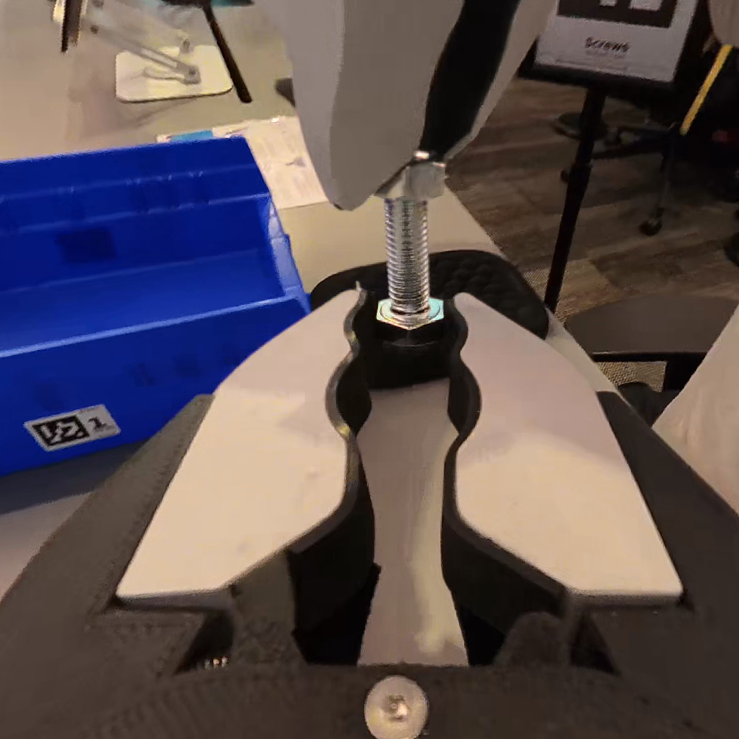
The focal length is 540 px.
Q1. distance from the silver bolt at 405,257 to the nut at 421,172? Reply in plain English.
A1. Close to 2.0 centimeters.

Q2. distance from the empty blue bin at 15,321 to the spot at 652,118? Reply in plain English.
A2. Close to 267.7 centimeters.

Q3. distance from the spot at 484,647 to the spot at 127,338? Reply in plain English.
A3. Close to 23.4 centimeters.

